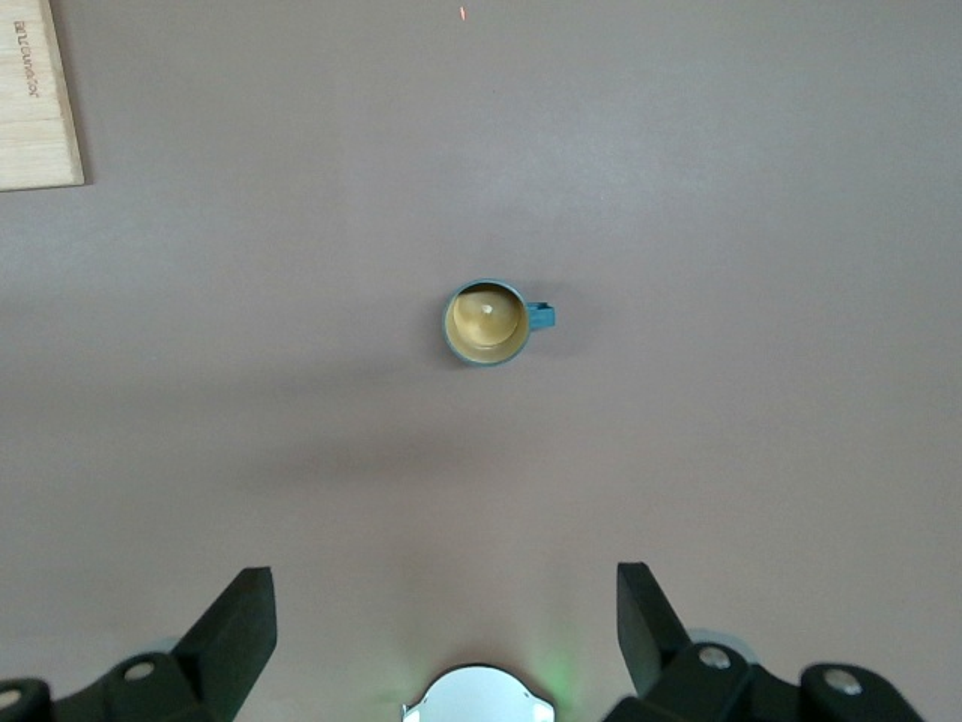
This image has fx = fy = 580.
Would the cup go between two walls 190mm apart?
Yep
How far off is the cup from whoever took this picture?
About 616mm
